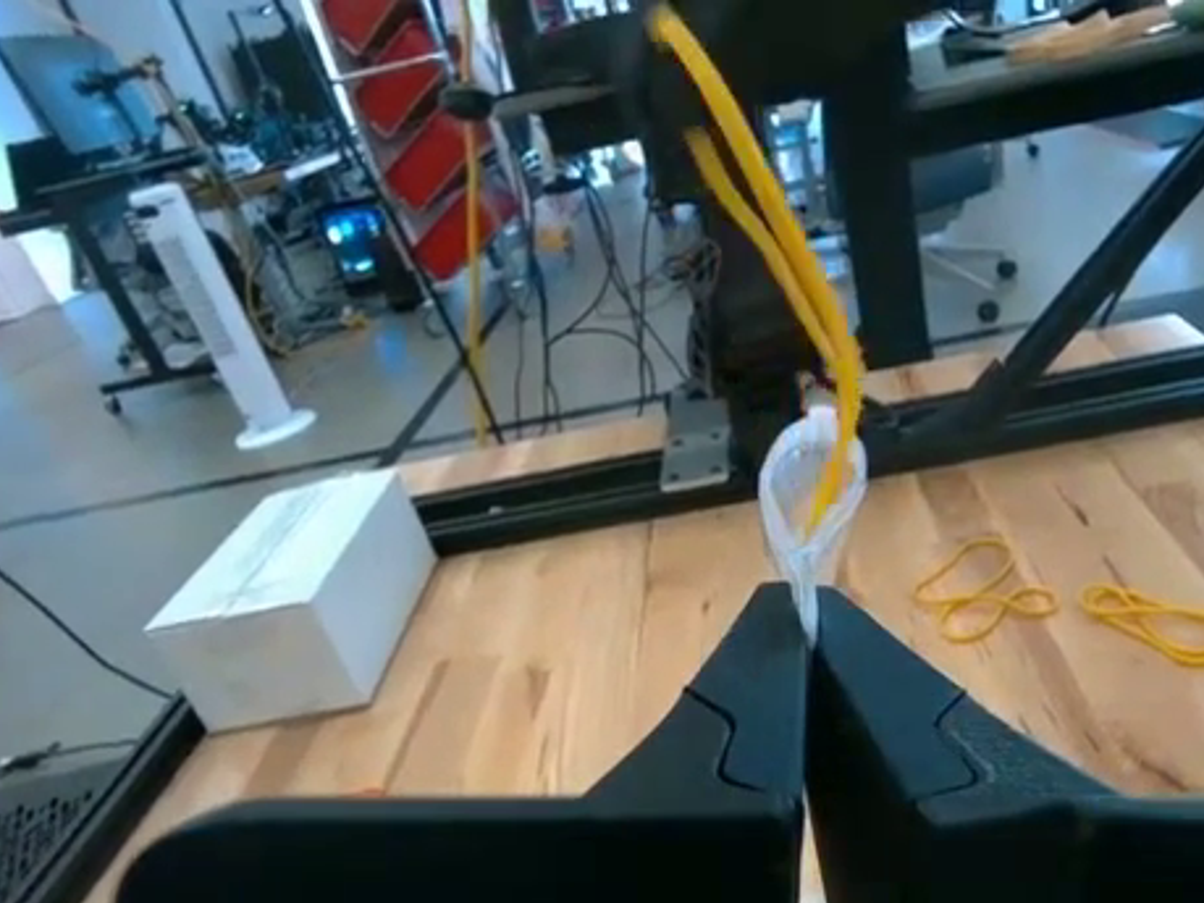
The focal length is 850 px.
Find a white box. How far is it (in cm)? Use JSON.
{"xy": [276, 631], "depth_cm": 46.6}
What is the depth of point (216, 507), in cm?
267.2
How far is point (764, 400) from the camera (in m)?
0.588
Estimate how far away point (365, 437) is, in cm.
292.7
